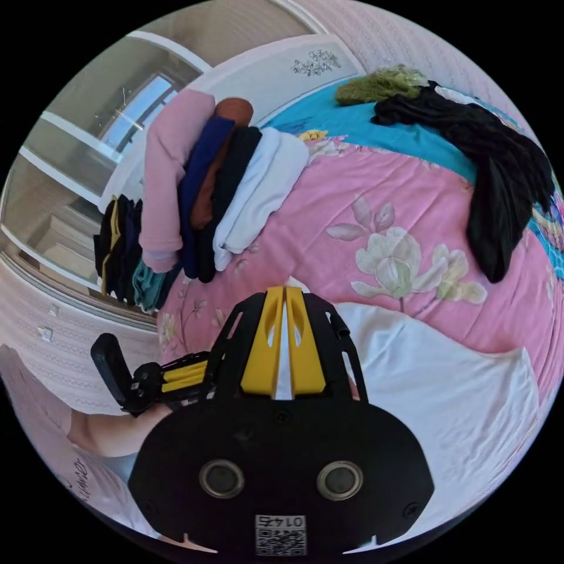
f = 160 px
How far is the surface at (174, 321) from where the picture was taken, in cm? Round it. approximately 35 centimeters
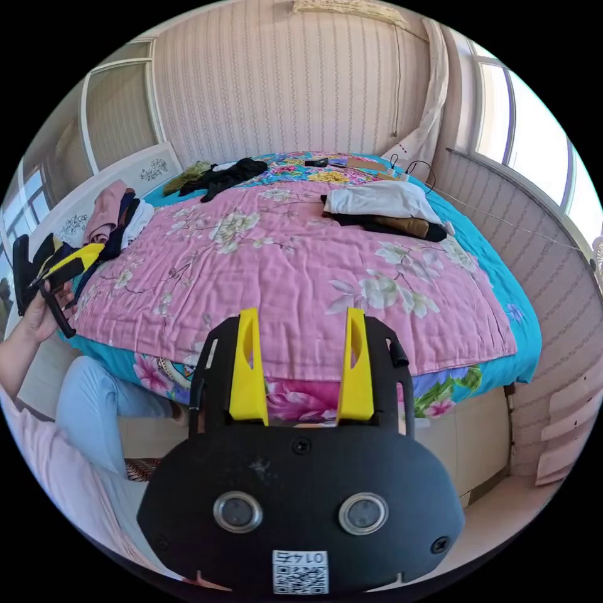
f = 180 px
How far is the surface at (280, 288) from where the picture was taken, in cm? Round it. approximately 29 centimeters
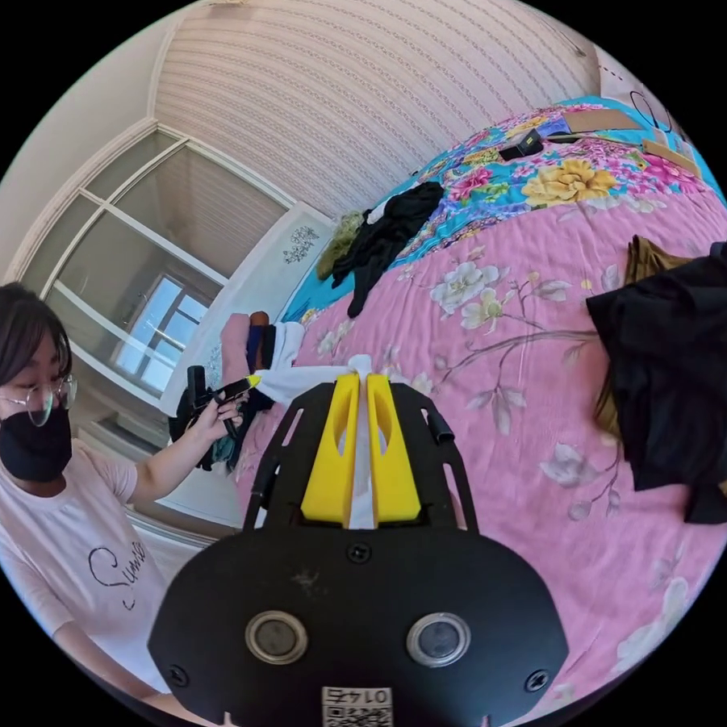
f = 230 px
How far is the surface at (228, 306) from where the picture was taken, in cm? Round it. approximately 117 centimeters
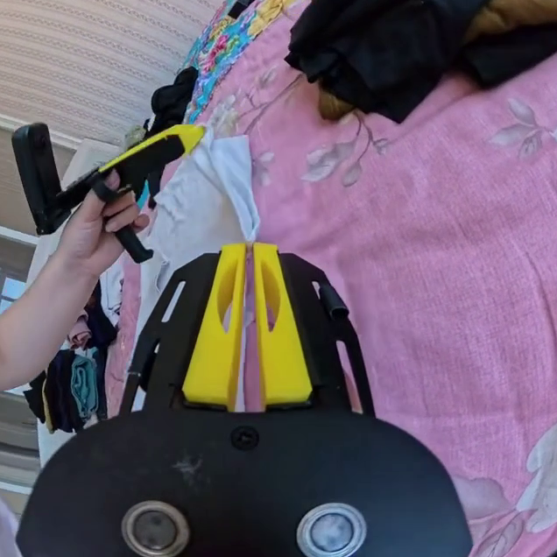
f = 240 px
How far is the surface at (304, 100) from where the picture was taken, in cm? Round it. approximately 20 centimeters
